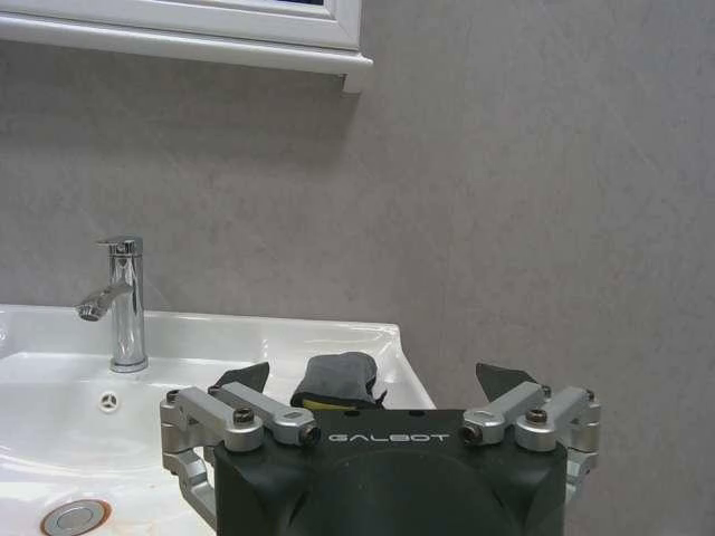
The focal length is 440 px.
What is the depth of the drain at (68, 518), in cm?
49.0
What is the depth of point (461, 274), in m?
0.729
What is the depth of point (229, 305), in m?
0.700
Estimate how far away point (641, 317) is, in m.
0.764
